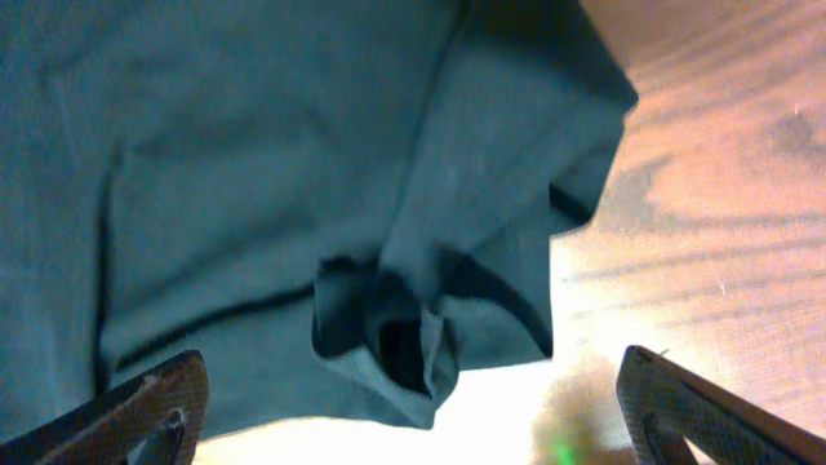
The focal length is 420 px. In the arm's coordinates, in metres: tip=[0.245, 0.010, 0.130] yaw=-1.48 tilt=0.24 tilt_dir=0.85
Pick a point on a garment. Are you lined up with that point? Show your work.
Garment: at (302, 168)
Where the gripper would land: (452, 235)
Error right in the image ≈ -0.086 m
Error up in the image ≈ 0.032 m
Image right, in the arm's axes = (cos(yaw), sin(yaw)) = (cos(-1.48), sin(-1.48)) = (0.091, -0.996)
Image up, in the arm's axes = (-sin(yaw), cos(yaw)) = (0.996, 0.091)
Move = error right × image right + error up × image up = -0.086 × (0.091, -0.996) + 0.032 × (0.996, 0.091) = (0.024, 0.089) m
Target = tip + move = (0.245, 0.010) + (0.024, 0.089) = (0.269, 0.099) m
Distance to move = √(0.024² + 0.089²) = 0.092 m
Lined up (within 0.02 m)? 0.092 ≥ 0.02, so no
